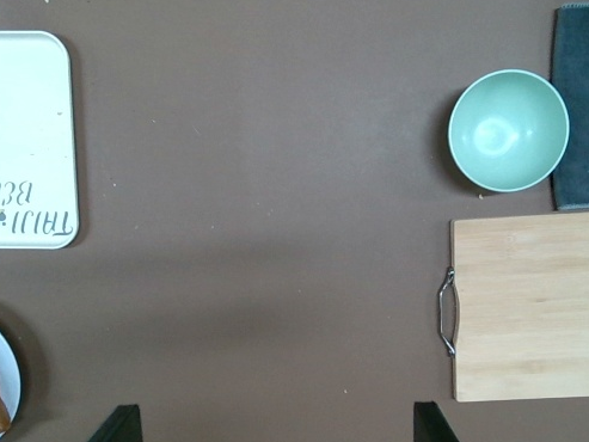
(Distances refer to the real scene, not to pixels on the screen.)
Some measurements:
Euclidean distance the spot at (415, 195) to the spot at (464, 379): 24.3 centimetres
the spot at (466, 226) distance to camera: 55.9 centimetres
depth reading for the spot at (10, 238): 60.5 centimetres
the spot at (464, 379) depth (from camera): 57.4 centimetres
